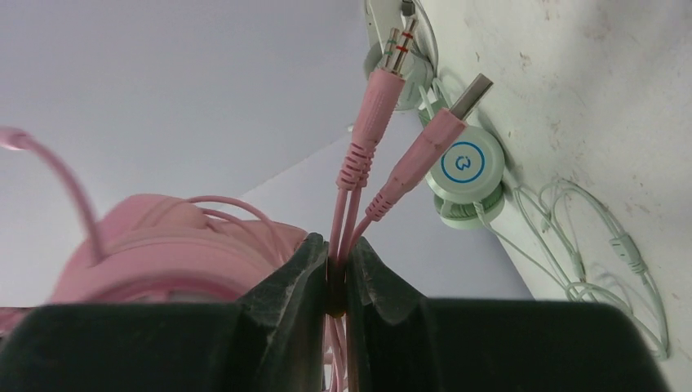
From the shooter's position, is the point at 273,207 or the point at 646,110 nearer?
the point at 646,110

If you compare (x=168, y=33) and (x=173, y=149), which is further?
(x=173, y=149)

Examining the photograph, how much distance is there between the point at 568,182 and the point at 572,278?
172 millimetres

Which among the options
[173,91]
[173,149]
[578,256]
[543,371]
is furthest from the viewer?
[173,149]

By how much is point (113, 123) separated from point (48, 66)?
140 mm

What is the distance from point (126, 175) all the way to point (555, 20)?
808 millimetres

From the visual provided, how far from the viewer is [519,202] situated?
47.1 cm

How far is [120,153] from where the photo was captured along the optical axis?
2.295ft

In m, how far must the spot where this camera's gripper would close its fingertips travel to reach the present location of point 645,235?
0.232

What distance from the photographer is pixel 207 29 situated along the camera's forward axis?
54.9 cm

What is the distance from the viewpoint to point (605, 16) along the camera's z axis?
0.609 ft

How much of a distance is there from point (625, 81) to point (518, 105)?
0.147 metres

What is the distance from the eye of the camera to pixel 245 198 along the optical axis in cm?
99.5

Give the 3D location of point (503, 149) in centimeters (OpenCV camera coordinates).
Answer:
(19.8, -5.7, 43.9)

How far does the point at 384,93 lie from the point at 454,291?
2.394 ft

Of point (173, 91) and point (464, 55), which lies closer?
point (464, 55)

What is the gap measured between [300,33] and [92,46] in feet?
1.042

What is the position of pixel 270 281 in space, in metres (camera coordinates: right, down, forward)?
(-0.018, 0.022, 0.090)

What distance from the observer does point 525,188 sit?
0.429m

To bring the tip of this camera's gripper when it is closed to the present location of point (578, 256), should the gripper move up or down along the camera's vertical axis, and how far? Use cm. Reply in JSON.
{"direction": "down", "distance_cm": 4.6}

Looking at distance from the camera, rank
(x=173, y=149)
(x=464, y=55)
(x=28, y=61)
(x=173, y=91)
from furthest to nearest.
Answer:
(x=173, y=149) → (x=173, y=91) → (x=28, y=61) → (x=464, y=55)

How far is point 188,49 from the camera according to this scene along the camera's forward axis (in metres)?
0.566

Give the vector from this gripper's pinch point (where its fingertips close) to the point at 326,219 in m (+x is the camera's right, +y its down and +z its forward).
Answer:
(-0.039, 0.042, 0.751)

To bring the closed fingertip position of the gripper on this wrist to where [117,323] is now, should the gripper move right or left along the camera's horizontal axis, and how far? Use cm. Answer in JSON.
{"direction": "left", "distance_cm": 1.8}

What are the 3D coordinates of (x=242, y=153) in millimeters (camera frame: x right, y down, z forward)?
(-243, -100, 854)

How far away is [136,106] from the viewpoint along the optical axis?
62.0cm

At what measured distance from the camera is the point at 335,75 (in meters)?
0.746
